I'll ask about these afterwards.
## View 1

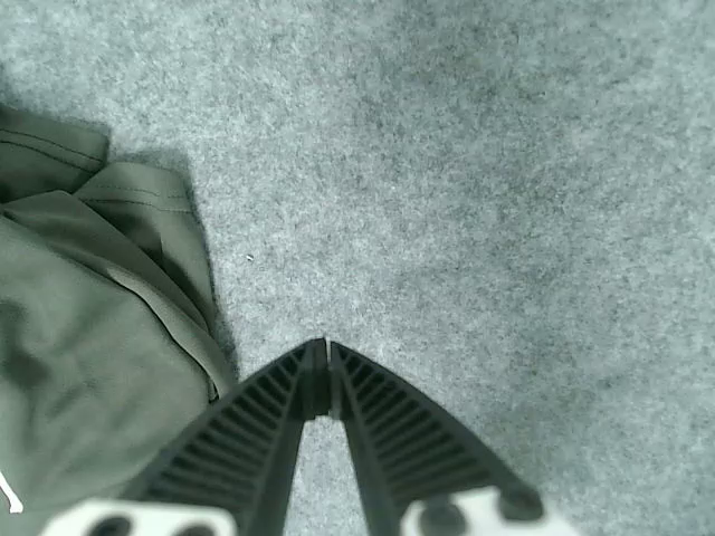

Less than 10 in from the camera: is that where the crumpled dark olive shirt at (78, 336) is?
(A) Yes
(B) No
(A) Yes
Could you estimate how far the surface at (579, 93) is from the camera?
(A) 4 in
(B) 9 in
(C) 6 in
(B) 9 in
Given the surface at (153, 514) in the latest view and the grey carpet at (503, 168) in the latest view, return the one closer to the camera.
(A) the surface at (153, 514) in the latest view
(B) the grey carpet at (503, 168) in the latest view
(A) the surface at (153, 514) in the latest view
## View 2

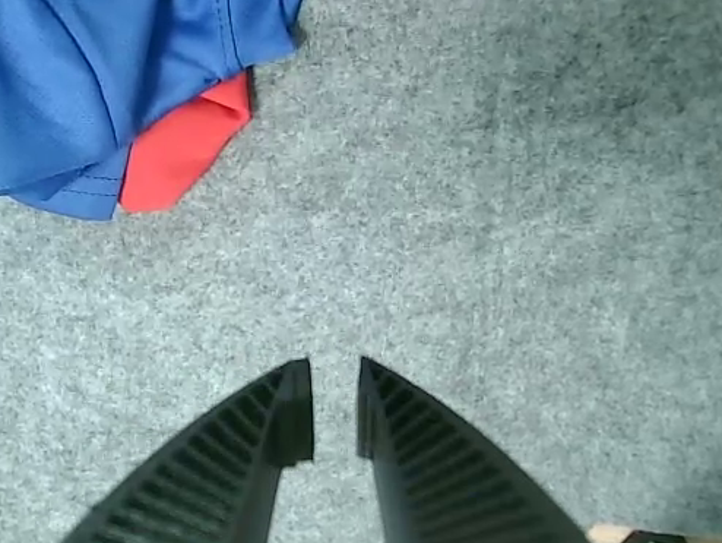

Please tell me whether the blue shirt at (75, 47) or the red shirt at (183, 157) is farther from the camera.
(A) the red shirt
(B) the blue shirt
(A) the red shirt
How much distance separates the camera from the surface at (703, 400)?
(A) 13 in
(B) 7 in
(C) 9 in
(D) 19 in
(C) 9 in
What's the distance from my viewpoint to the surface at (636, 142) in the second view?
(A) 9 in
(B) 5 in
(A) 9 in
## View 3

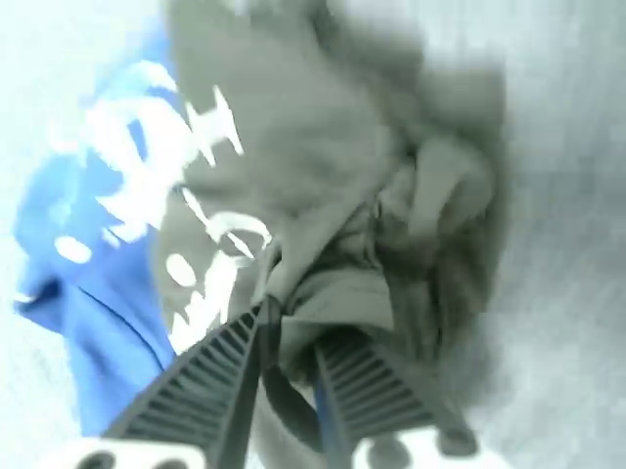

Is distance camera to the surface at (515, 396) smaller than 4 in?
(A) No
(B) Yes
(A) No
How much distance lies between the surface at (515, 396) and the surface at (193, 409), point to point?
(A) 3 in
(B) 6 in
(B) 6 in
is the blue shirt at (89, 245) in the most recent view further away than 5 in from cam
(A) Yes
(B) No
(A) Yes
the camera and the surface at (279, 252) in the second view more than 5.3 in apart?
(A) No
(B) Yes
(B) Yes
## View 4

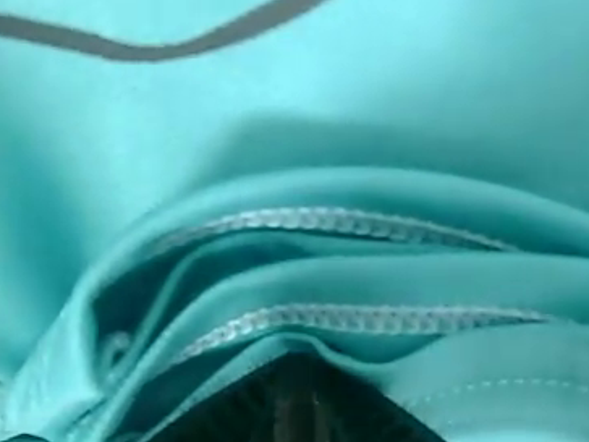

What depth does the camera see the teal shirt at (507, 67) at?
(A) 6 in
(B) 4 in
(B) 4 in
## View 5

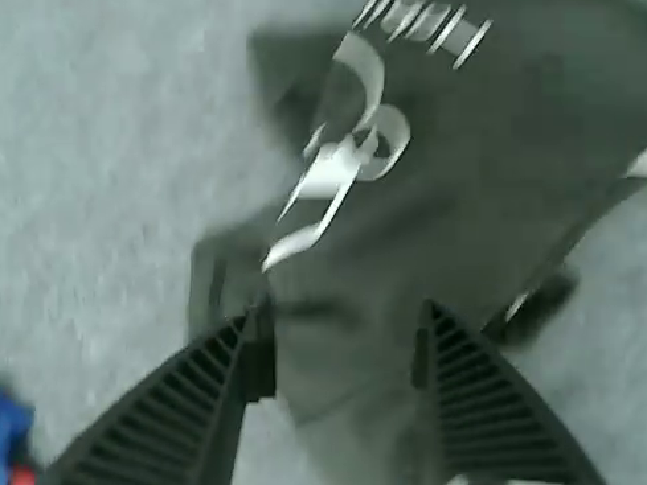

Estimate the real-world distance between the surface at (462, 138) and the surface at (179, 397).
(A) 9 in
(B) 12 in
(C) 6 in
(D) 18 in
(A) 9 in
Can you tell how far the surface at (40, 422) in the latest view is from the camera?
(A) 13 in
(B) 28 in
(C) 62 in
(A) 13 in
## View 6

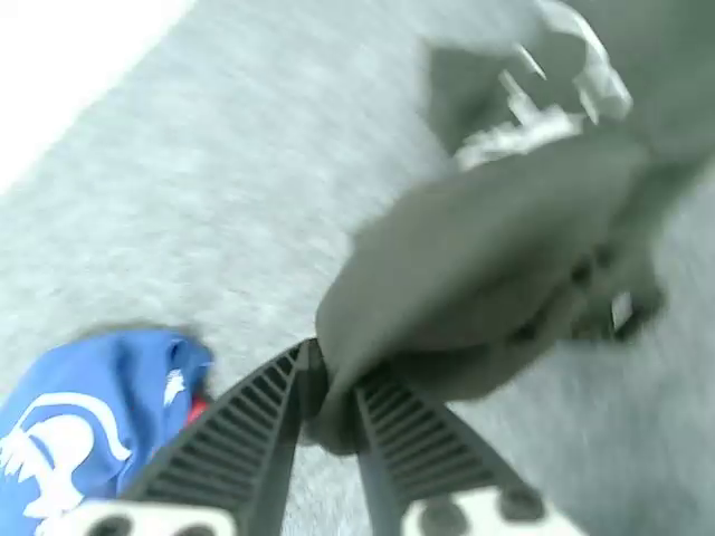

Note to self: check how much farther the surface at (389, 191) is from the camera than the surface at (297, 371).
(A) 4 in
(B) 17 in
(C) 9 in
(C) 9 in
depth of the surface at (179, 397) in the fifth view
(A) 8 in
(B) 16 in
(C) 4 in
(C) 4 in
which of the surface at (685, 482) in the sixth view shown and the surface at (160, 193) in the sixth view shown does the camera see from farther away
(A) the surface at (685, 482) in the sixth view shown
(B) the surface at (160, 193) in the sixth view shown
(B) the surface at (160, 193) in the sixth view shown
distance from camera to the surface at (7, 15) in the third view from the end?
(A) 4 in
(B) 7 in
(A) 4 in
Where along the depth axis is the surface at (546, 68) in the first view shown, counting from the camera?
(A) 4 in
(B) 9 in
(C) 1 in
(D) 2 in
(B) 9 in
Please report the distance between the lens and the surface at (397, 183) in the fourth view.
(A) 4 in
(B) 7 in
(A) 4 in
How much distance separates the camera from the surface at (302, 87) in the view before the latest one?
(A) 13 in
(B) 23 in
(A) 13 in
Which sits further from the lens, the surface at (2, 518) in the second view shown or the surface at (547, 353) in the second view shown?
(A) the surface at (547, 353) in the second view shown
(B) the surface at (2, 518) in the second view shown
(B) the surface at (2, 518) in the second view shown
